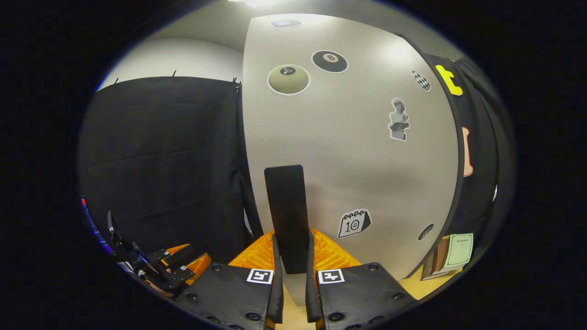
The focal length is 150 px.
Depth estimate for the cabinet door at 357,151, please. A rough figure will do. 15 cm.
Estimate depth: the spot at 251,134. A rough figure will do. 14 cm.
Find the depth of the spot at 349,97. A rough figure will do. 14 cm.
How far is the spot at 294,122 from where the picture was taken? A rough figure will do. 14 cm.
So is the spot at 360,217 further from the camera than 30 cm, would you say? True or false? False.
